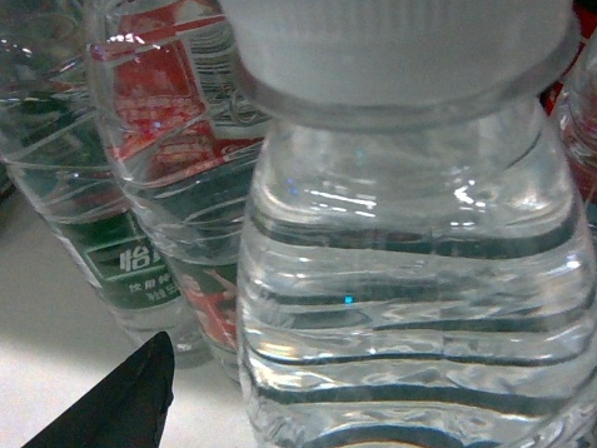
What is the distance between the camera and the surface at [98, 393]? I need it in millimetres. Just the number.
80
What is the distance between the camera and the surface at [219, 113]? I need it in millimetres. Just the number.
136
What is the distance between the camera and the surface at [113, 132]? I need it in millimetres. Just the number.
141
What is the distance between the camera and the surface at [184, 182]? I need it in millimetres. Just the number.
147
What is the distance between the camera and the surface at [168, 158]? I need it in millimetres. Just the number.
143
What is the distance between the camera and the surface at [54, 13]? I need it in millimetres. Just the number.
162
Estimate the camera's range to the surface at [209, 429]. I need it in millimetres. Just the number.
244
What is the true 3D distance from the surface at [219, 113] to the surface at [168, 158]? I need it in millimetres. Just the number.
20
